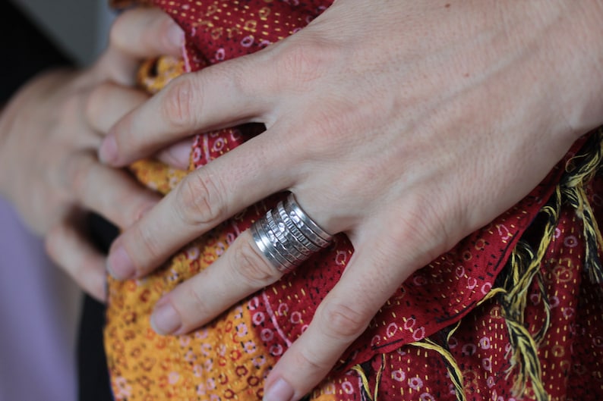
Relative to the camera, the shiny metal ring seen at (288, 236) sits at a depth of 307 mm.
